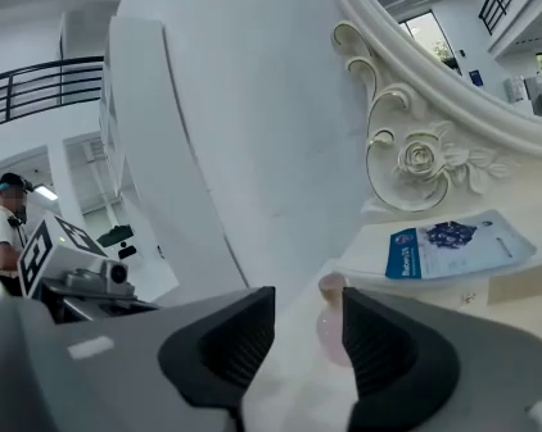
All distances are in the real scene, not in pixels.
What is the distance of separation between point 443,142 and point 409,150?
0.159ft

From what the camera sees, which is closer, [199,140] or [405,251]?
[405,251]

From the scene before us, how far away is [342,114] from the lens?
0.307 metres

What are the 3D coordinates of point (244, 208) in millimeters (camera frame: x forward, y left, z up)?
(649, 87, 25)

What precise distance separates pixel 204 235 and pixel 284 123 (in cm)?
54.1

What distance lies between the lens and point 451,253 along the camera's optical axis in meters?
0.144

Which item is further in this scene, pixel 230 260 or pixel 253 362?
pixel 230 260

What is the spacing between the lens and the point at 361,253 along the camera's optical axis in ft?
0.796

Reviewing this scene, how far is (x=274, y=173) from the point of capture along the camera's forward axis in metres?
0.491

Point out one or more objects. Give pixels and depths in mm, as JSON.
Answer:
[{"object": "bottle", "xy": [330, 326], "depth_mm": 205}]

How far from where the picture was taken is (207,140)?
2.163 feet

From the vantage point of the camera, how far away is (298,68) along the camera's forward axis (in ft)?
1.067

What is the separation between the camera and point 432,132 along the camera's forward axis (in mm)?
179

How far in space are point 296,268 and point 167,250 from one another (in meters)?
0.451

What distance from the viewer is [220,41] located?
443mm

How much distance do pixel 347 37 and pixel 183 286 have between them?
83.7 centimetres

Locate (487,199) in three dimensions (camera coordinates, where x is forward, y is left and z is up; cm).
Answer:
(15.8, -27.9, 1.2)

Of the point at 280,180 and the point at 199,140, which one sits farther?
the point at 199,140
